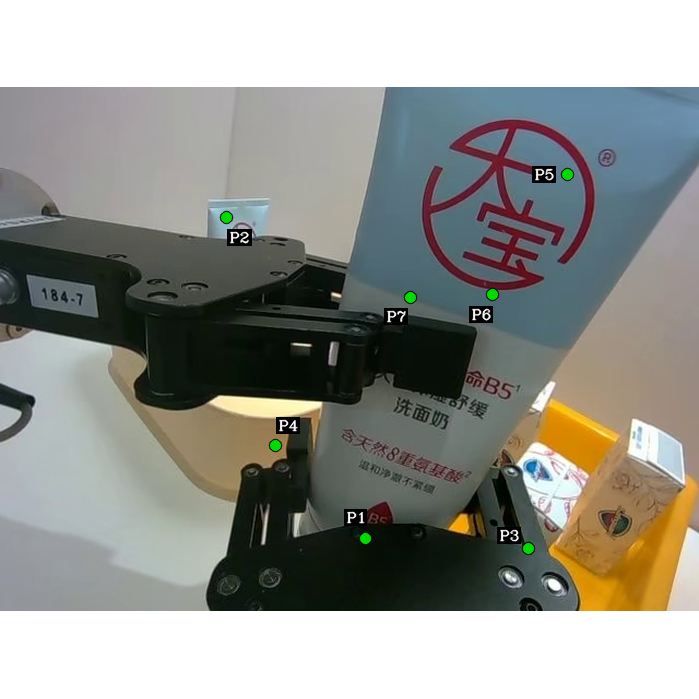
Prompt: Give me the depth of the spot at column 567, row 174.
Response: ~7.7 centimetres.

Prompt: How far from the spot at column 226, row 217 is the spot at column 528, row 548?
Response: ~32.1 centimetres.

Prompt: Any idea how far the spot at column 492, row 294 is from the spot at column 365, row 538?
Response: ~7.4 centimetres.

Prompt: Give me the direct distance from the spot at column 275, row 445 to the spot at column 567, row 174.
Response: ~24.7 centimetres.

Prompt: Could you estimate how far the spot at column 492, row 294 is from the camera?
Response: ~9.1 centimetres.

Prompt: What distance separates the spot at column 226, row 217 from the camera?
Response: ~34.9 centimetres.

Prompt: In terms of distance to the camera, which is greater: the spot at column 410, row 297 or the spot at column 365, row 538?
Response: The spot at column 365, row 538.

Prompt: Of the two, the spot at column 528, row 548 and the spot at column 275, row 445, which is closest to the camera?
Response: The spot at column 528, row 548.

